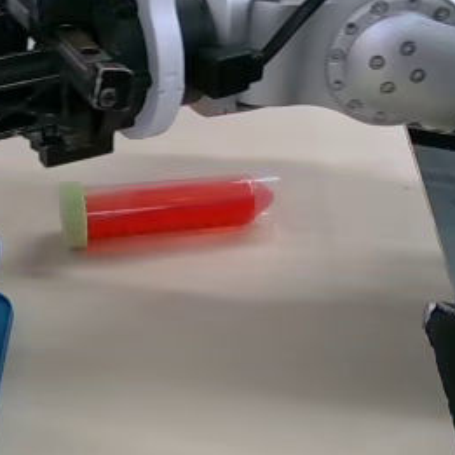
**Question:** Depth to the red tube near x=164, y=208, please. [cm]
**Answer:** Around 34.6 cm.

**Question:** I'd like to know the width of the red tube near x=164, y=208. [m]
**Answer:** 0.026 m wide.

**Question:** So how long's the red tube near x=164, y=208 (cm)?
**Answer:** close to 9.6 cm

